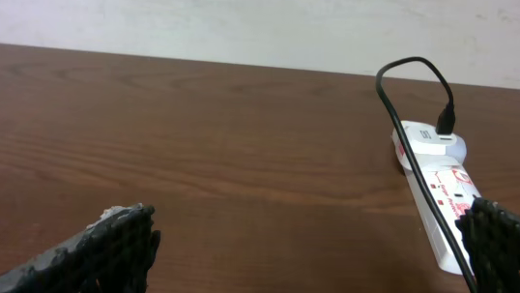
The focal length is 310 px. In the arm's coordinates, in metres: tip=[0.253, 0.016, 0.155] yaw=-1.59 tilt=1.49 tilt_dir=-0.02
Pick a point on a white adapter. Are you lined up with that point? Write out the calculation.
White adapter: pixel (438, 149)
Going straight down, the gripper lands: below the image
Offset right in the image ≈ 0.162 m
Offset up in the image ≈ 0.231 m
Image right, in the arm's axes = (cos(yaw), sin(yaw)) = (cos(-1.59), sin(-1.59)) = (-0.019, -1.000)
Image up, in the arm's axes = (-sin(yaw), cos(yaw)) = (1.000, -0.019)
Move = offset right × image right + offset up × image up = 0.162 × (-0.019, -1.000) + 0.231 × (1.000, -0.019) = (0.228, -0.166) m
New position = tip + move = (0.253, 0.016) + (0.228, -0.166) = (0.481, -0.150) m
Length of the move = √(0.228² + (-0.166)²) = 0.282 m
Lined up (within 0.02 m)? 0.282 ≥ 0.02, so no
